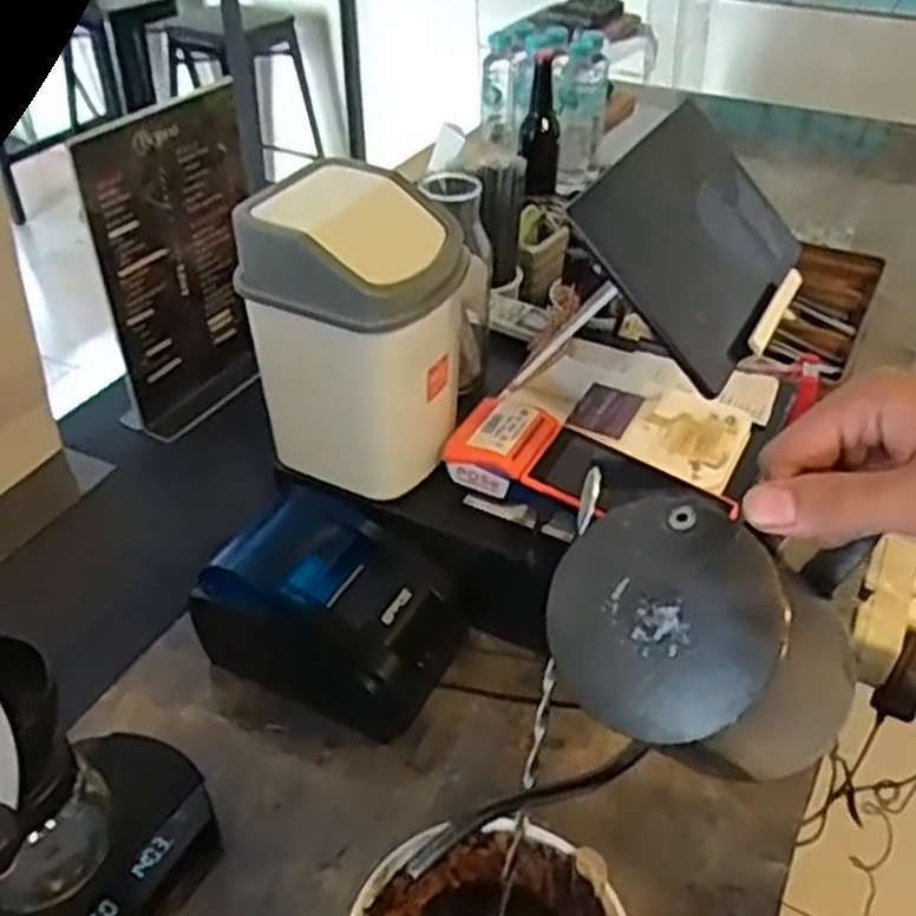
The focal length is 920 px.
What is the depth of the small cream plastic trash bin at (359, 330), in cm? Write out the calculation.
Edges: (363, 162), (363, 497)
Physical size ~ 25.8 cm
Size in the image = 497 - 162 = 335 px
Distance from the camera = focal length * physical size / size in the image = 920 * 25.8 / 335 = 70.9 cm
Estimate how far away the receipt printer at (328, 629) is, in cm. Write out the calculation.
Edges: (223, 547), (437, 684)
Physical size ~ 19.8 cm
Size in the image = sqrt((437 - 223)**2 + (684 - 547)**2) = 254 px
Distance from the camera = focal length * physical size / size in the image = 920 * 19.8 / 254 = 71.7 cm
